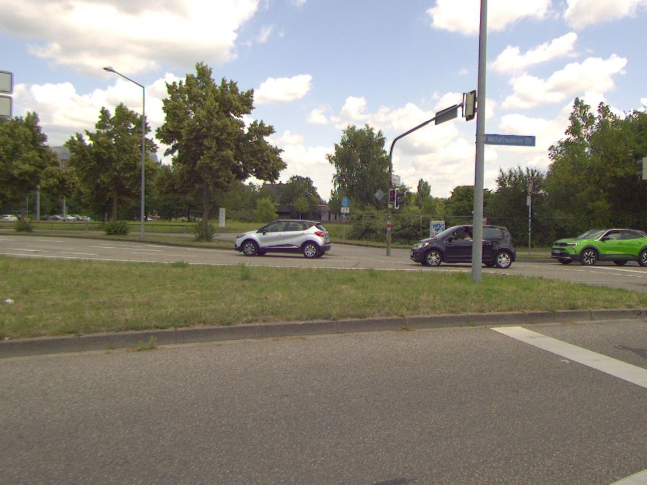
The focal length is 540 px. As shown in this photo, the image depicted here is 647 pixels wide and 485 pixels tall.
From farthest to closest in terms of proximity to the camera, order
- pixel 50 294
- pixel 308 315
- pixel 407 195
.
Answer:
pixel 407 195 → pixel 50 294 → pixel 308 315

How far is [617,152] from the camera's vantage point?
92.0 feet

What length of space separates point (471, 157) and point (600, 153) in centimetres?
2230

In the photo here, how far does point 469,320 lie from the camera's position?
7.54 metres

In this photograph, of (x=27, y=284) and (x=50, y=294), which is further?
(x=27, y=284)

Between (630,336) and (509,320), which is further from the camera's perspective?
(509,320)

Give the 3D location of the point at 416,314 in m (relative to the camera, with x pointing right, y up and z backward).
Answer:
(1.27, -0.95, -7.38)

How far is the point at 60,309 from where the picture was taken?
6104 millimetres

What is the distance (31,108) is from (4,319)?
4416 centimetres

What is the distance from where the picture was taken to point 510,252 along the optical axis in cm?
1863

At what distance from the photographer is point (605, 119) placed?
95.3 ft

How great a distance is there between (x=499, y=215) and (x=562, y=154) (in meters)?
4.92

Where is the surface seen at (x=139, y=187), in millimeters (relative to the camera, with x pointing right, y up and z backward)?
(-11931, 3407, -34750)

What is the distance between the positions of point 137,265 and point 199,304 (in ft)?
16.9

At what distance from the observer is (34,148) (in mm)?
43253

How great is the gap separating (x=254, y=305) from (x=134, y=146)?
32.9 metres

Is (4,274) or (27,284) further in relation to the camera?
(4,274)

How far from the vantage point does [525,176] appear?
2615cm

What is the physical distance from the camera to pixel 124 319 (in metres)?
5.97

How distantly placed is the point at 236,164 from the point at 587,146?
70.2ft

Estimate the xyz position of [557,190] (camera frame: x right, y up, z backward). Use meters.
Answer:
(14.74, 3.15, -33.94)

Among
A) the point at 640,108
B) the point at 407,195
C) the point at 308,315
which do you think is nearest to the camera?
the point at 308,315

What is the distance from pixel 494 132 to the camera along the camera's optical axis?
10766 mm
